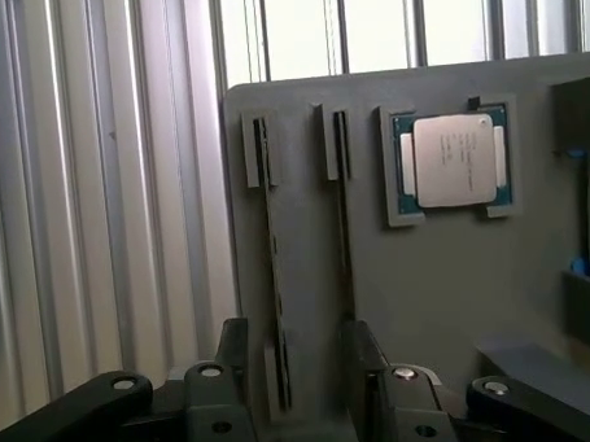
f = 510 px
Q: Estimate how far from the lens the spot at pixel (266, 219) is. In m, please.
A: Roughly 0.258m.
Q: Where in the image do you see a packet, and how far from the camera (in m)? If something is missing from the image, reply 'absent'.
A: absent
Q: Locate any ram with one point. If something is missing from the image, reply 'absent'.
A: (276, 290)
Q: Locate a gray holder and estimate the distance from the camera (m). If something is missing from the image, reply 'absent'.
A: (448, 303), 0.265m
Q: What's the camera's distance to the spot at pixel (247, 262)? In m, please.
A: Its depth is about 0.261m.
